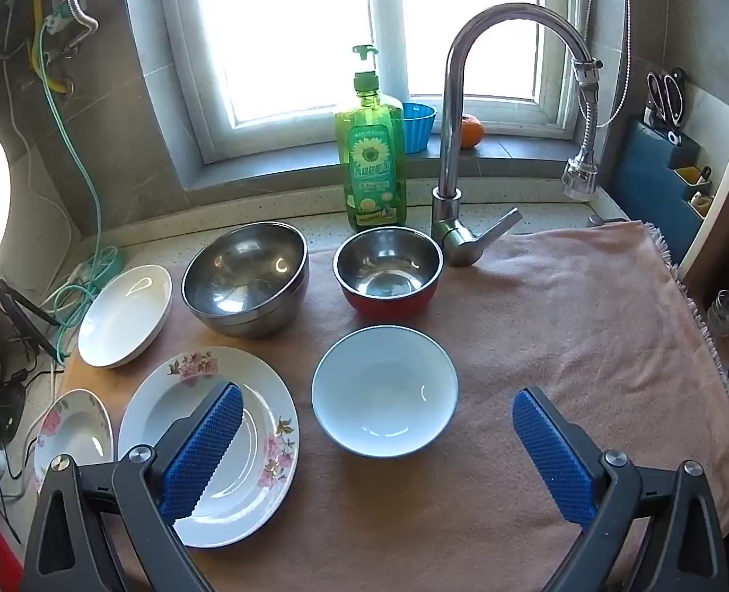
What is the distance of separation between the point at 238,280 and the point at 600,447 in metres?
0.421

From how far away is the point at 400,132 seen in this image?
382mm

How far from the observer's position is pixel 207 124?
0.531m

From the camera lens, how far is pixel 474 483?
228 mm

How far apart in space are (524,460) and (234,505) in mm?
250

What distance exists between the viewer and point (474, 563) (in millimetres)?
182

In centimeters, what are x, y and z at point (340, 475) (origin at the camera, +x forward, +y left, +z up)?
(24.4, 2.1, -15.0)

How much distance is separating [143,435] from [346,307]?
0.267 m

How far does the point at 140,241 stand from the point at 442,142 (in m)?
0.617

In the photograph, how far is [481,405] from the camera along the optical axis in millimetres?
273

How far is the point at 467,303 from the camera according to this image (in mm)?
350

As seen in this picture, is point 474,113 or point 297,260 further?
point 474,113

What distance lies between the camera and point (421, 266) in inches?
13.84

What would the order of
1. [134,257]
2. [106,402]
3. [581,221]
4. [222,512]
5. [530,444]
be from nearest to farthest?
[530,444]
[222,512]
[106,402]
[581,221]
[134,257]

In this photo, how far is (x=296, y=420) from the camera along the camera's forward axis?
0.837 ft

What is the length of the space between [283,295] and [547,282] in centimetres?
30.5

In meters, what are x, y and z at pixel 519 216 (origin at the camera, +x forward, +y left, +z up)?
(0.338, -0.178, 0.092)

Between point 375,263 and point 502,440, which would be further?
point 375,263

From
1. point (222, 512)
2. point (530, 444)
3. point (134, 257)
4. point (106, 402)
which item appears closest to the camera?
point (530, 444)

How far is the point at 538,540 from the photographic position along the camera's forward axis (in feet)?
0.602

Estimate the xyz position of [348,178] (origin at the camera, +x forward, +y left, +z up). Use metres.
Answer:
(0.430, 0.022, 0.161)

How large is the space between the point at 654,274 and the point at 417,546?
1.481ft

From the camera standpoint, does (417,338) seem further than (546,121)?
No
